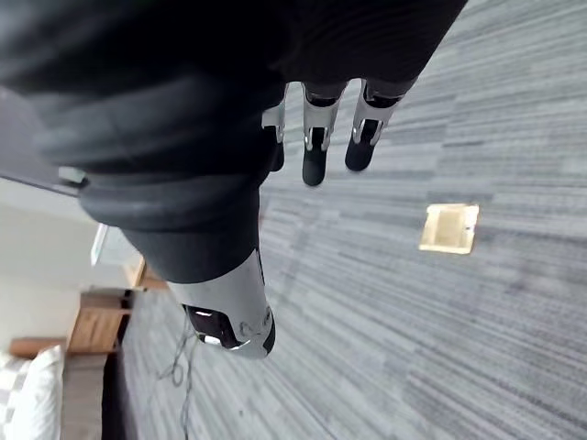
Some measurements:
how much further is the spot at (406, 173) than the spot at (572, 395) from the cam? 344 millimetres, approximately.
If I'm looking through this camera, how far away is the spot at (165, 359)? 1951 millimetres or so.
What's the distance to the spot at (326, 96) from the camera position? Estimated at 125 millimetres.
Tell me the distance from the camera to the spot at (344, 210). Roughly 926 millimetres.
